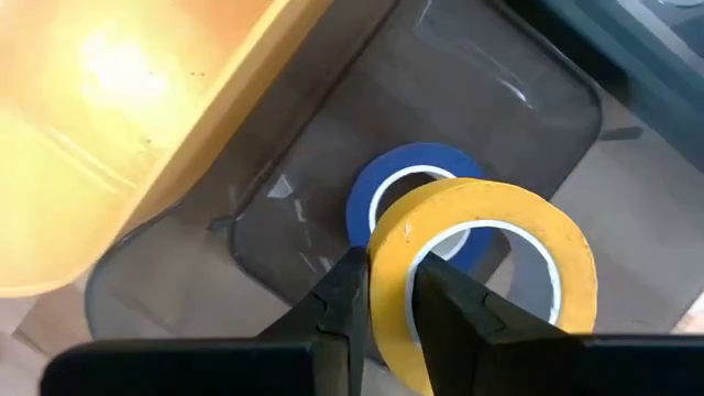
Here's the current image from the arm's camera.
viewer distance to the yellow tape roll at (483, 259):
17.9 centimetres
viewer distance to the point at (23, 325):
17.3 centimetres
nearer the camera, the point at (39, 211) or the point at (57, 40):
the point at (39, 211)
